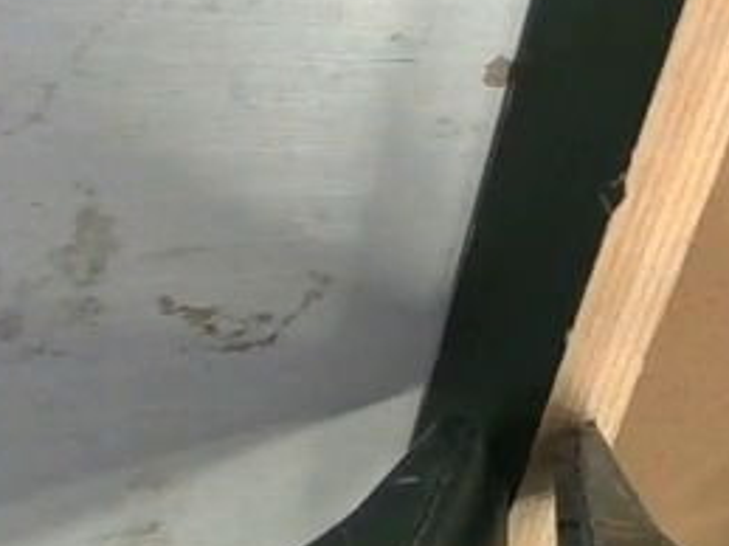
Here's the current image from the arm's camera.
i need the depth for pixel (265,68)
0.119 meters

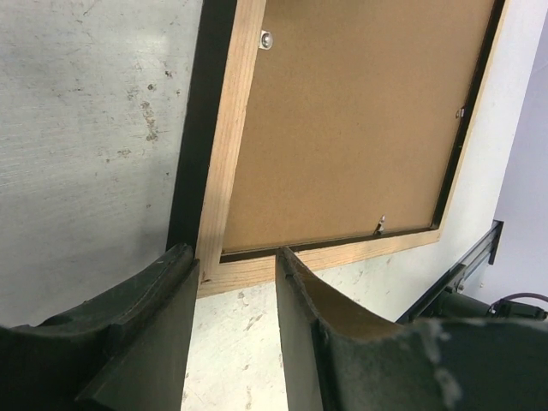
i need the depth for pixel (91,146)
0.128 meters

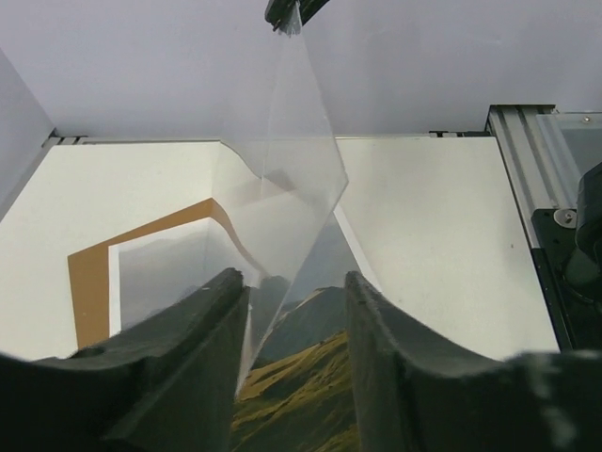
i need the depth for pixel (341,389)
0.386 meters

